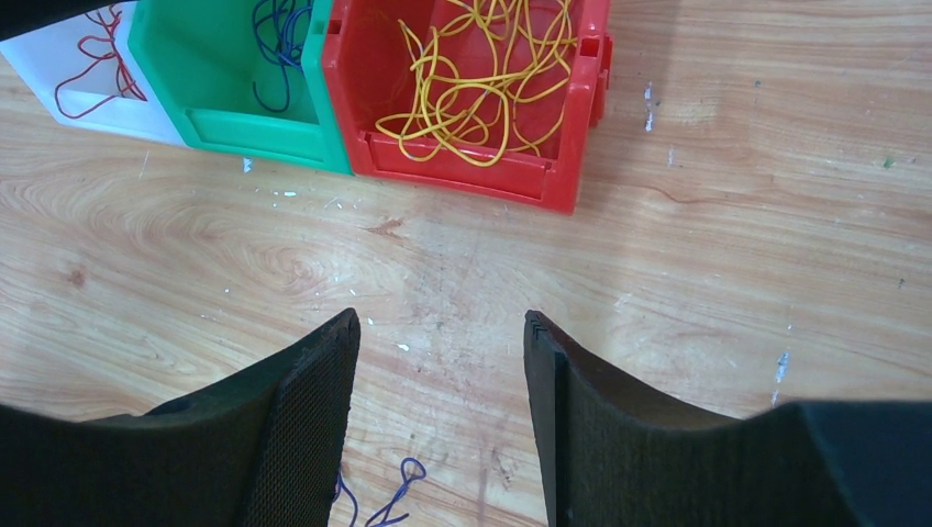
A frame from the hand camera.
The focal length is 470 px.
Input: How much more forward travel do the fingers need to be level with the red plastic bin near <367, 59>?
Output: 14.0 cm
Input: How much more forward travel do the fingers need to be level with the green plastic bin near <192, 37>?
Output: 19.1 cm
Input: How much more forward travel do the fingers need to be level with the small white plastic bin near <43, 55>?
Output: 21.6 cm
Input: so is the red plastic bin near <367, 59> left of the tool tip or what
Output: yep
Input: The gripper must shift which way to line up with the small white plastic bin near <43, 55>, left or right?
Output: left
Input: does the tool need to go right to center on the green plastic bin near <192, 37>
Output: nope
